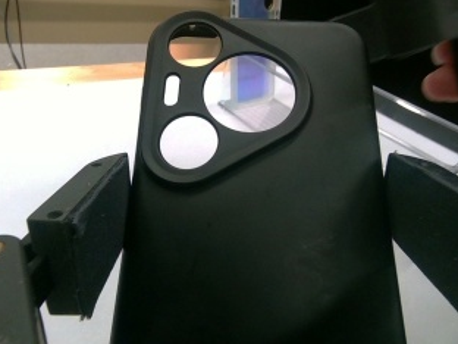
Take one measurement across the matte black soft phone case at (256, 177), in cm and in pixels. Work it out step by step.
Physical size ≈ 7.4 cm
Endpoints: (133, 177), (381, 178)
Apparent size = sqrt((381 - 133)^2 + (178 - 177)^2) = 248 px
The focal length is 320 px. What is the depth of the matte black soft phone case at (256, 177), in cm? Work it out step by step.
Depth = focal length * physical size / apparent size = 320 * 7.4 / 248 = 9.5 cm
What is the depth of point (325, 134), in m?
0.096
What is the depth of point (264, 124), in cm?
38.2
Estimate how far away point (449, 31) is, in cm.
7.1
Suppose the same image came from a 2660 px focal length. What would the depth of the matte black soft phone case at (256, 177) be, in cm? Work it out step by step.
Depth = focal length * physical size / apparent size = 2660 * 7.4 / 248 = 79.4 cm
